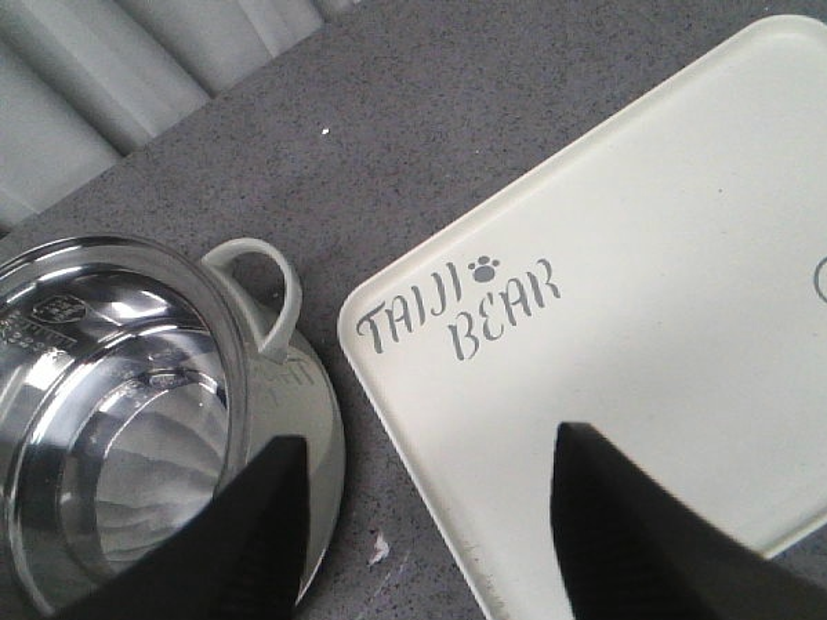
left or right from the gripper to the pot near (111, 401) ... Left
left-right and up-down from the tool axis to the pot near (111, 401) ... 201mm to the left and 154mm down
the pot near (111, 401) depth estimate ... 449mm
